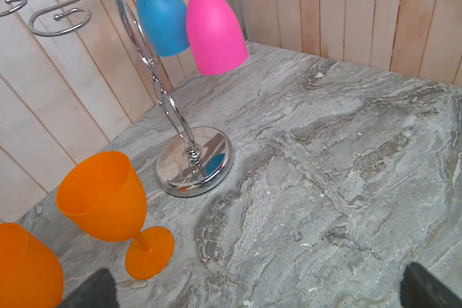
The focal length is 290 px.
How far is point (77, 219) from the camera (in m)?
0.31
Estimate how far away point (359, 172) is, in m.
0.48
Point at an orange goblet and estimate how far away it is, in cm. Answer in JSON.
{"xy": [89, 197], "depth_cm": 36.1}
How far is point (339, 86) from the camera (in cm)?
63.9
